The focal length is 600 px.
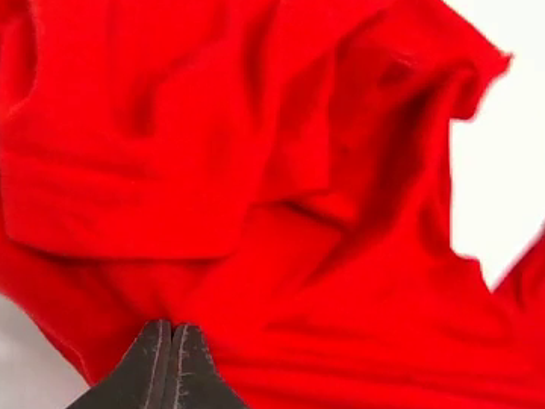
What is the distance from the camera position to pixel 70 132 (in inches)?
6.46

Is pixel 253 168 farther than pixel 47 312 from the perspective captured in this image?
Yes

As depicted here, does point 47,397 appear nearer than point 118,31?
No

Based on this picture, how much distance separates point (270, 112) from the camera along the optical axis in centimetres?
20.0

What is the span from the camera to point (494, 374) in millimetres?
274

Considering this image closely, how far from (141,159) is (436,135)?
0.413ft

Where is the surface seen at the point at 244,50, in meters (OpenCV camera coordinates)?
(-0.010, -0.051, 0.204)

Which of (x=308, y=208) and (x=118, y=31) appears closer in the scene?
(x=118, y=31)

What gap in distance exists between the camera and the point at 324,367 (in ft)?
0.73

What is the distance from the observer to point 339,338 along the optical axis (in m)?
0.23

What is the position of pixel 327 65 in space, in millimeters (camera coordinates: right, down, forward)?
(18, -47, 215)

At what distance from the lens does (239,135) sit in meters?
0.19

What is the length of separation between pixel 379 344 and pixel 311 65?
0.361ft

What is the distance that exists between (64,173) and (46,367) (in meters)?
0.09

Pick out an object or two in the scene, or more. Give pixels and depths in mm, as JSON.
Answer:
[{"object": "red cloth", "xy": [223, 159], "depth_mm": 189}]

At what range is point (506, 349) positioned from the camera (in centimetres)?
28.2

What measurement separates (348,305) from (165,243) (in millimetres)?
86

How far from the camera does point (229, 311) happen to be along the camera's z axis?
19.4 centimetres
